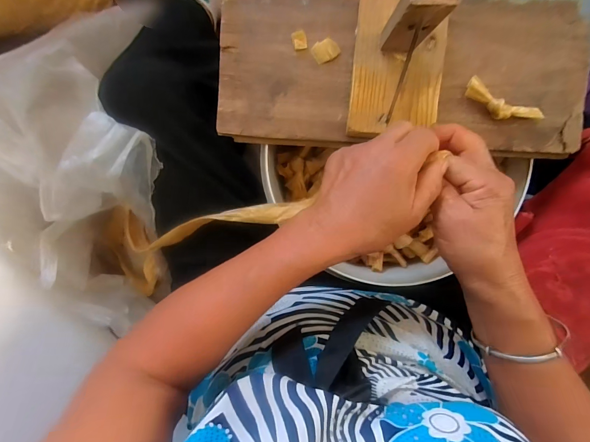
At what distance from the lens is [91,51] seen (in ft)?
1.204

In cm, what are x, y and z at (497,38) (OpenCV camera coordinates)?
(20.9, -18.9, 33.0)

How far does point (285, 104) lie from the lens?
0.348 meters

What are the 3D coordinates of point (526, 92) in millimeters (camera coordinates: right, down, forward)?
(242, -134, 333)

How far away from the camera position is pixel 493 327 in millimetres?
263

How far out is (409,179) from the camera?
0.234 meters

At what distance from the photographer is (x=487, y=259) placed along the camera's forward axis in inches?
9.20

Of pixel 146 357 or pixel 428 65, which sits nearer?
pixel 146 357

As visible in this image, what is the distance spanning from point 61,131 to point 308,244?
0.327 m

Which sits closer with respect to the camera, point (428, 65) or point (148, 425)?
point (148, 425)

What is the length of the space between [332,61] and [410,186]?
0.613 ft

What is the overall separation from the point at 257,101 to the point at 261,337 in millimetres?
246

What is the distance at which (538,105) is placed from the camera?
331mm

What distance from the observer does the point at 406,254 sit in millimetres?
436

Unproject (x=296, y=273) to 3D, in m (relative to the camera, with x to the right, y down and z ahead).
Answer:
(0.001, 0.039, 0.236)

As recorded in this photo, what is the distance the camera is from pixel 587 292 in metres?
0.319

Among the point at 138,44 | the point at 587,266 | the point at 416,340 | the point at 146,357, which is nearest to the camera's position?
the point at 146,357

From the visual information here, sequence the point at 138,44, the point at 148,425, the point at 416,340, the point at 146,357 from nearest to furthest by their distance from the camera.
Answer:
1. the point at 148,425
2. the point at 146,357
3. the point at 416,340
4. the point at 138,44

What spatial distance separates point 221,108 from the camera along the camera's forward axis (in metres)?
0.348

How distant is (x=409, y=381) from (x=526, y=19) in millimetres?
372

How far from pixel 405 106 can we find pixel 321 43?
0.111 meters

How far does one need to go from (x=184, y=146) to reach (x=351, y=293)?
247 mm

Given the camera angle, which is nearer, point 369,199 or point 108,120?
point 369,199
